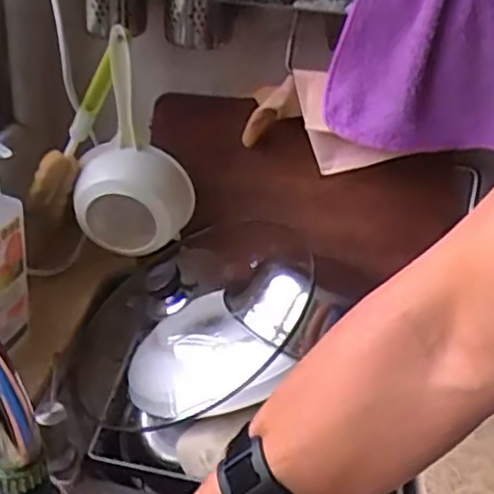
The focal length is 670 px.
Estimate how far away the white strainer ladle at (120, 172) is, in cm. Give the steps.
Edge pixels: (109, 32), (190, 218)
Physical span ~ 22.8 cm
Span in the image = sqrt((190 - 109)**2 + (218 - 32)**2) = 203 px
Distance = focal length * physical span / span in the image = 670 * 22.8 / 203 = 75.3 cm
